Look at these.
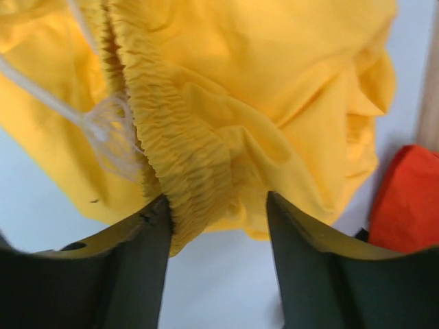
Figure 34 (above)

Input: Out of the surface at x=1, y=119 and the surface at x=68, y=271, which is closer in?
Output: the surface at x=68, y=271
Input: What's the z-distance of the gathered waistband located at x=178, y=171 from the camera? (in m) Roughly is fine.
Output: around 0.13 m
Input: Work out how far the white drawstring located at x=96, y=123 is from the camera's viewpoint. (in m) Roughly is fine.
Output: around 0.13 m
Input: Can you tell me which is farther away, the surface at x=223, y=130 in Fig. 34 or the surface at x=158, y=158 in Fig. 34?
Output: the surface at x=223, y=130 in Fig. 34
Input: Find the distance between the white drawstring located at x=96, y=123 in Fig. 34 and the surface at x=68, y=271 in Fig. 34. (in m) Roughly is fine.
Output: around 0.10 m
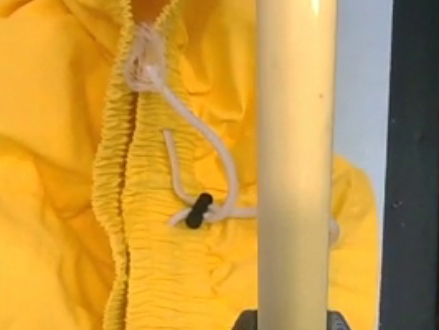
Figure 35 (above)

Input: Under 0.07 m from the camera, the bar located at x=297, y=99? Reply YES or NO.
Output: NO
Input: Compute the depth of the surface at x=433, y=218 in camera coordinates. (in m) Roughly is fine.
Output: around 0.39 m
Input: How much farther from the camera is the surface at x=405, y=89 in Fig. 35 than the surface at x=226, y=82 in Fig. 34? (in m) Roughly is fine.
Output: 0.25 m
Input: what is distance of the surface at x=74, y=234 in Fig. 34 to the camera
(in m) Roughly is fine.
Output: around 0.19 m
